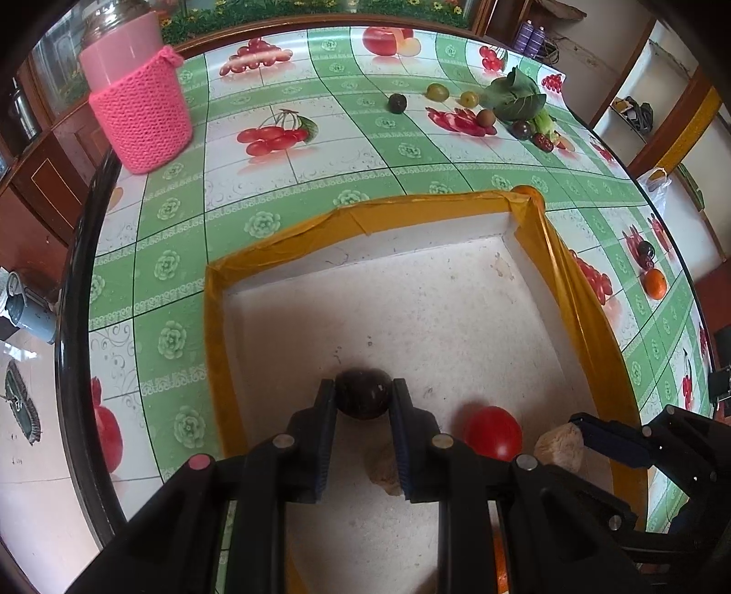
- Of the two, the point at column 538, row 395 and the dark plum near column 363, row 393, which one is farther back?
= point at column 538, row 395
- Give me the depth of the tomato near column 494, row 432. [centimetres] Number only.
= 10.6
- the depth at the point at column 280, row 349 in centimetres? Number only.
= 13.2
